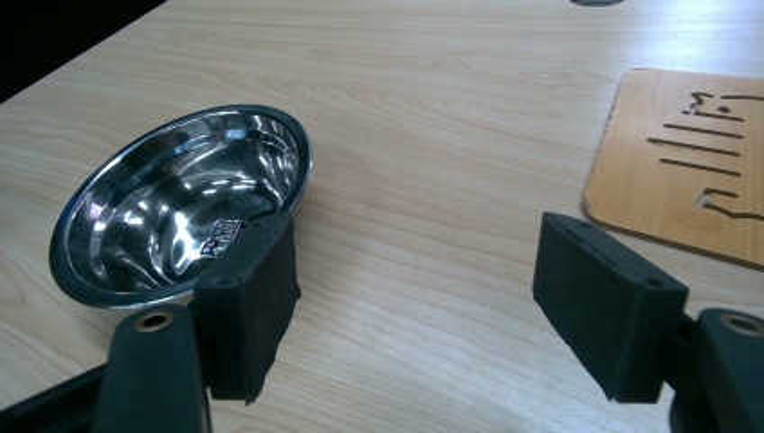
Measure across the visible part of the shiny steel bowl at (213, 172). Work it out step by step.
Physical size ≈ 13.4 cm
Opposite edges: (66, 291), (288, 115)
Size in the image = √((288 - 66)² + (291 - 115)²) = 283 px
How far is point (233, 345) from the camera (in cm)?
6.9
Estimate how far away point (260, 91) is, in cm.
34.2
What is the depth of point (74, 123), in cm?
36.8
